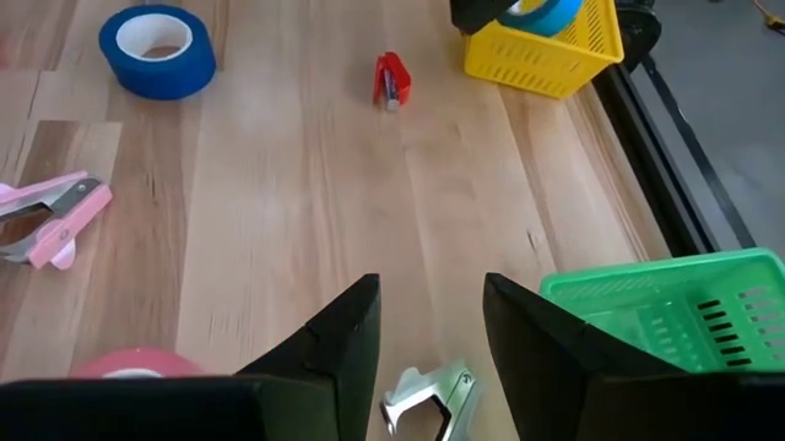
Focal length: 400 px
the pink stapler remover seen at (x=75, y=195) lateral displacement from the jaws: 181 mm left
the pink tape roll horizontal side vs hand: Left
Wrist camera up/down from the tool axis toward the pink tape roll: Down
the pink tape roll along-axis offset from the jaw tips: 40 mm
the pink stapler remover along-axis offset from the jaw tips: 101 mm
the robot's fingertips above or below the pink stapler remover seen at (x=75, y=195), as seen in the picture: Below
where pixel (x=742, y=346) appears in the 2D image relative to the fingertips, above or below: Below
